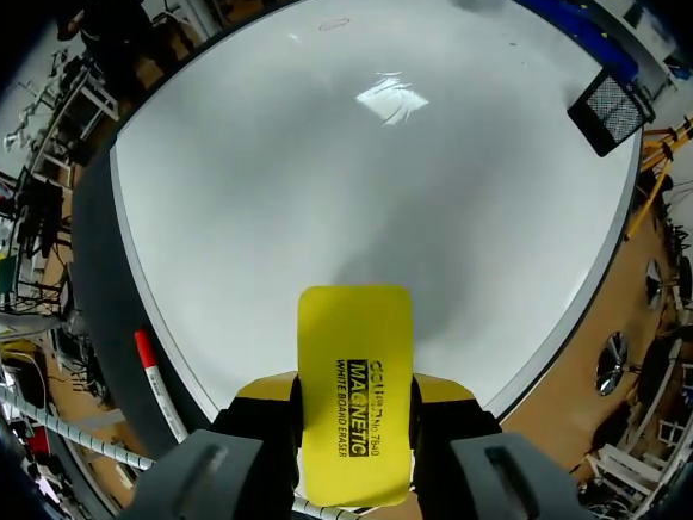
Prompt: How far would I have to move to get from point (358, 143) to point (451, 239) in a straight line, in mm? Return JSON.
Response: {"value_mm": 103}

Prompt: How far would I have to move to get from point (241, 73) to point (168, 416) in a straight line, in mm? Return JSON.
Response: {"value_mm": 383}

Prompt: How far would I have to move to get from point (500, 246) to point (429, 246) in a straight line, in mm? Return JSON.
Response: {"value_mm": 56}

Prompt: How far off is point (168, 416) from whoever took this picture, in mm? Return JSON.
Response: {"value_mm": 159}

Prompt: As seen in the photo, which lies farther from the camera: point (241, 73) or point (358, 143)? Return JSON.
Response: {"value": "point (241, 73)"}

